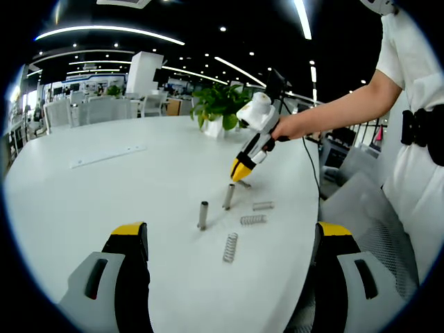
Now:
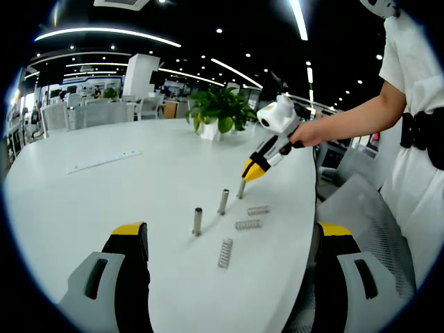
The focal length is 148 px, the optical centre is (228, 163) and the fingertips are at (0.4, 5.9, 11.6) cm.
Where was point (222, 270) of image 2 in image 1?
[227, 264]
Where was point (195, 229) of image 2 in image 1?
[201, 223]
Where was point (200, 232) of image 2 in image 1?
[205, 226]
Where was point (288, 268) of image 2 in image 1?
[292, 263]
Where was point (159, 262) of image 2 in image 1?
[163, 257]
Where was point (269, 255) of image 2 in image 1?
[273, 250]
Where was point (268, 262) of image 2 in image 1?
[272, 257]
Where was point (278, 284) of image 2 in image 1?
[282, 280]
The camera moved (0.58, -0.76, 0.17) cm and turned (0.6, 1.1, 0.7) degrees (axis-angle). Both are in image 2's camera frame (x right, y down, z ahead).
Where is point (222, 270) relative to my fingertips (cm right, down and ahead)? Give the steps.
Match in image 1: (227, 264)
Lens distortion: too large to triangulate
Estimated depth ≈ 17.5 cm
Right of the camera ≈ -0.9 cm
Down from the camera ≈ 15.7 cm
From the fingertips = (right, down, depth) - fingertips = (-0.9, 15.7, 17.5) - (0.4, 5.9, 11.6) = (-1.3, 9.8, 5.9) cm
Between the fingers? no
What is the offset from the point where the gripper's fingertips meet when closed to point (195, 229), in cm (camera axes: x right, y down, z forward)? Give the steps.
Match in image 1: (201, 223)
Lens distortion: small
With the camera's turn undone = (201, 223) rotated by (-0.6, -1.1, -0.7) degrees = (199, 225)
Disparity in x = 199 - 195 = 4 px, too small to triangulate
Estimated depth ≈ 22.2 cm
Right of the camera ≈ -5.4 cm
Down from the camera ≈ 11.0 cm
From the fingertips = (right, down, depth) - fingertips = (-5.4, 11.0, 22.2) - (0.4, 5.9, 11.6) = (-5.8, 5.1, 10.6) cm
Between the fingers? no
